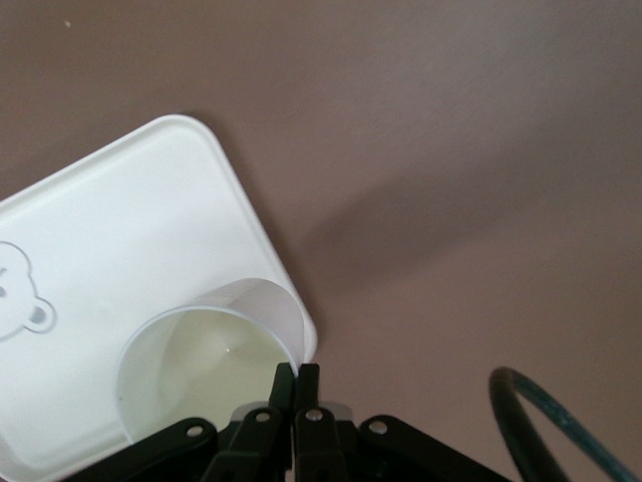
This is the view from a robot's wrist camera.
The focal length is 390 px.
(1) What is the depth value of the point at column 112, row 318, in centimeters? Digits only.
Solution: 31
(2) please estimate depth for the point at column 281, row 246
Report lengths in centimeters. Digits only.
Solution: 31
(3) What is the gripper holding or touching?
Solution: The gripper seems to be at the rim of a whitish cup, though it's unclear whether it is gripping it.
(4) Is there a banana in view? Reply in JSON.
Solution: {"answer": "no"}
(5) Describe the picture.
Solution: A black gripper is beside a tilted, whitish cup over a white tray with a cartoon animal outline, on a plain brownish surface with a dark cable at the right.
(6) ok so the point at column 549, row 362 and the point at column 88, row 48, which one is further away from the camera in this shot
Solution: point at column 549, row 362
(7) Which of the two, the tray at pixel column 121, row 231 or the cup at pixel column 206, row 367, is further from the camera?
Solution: tray
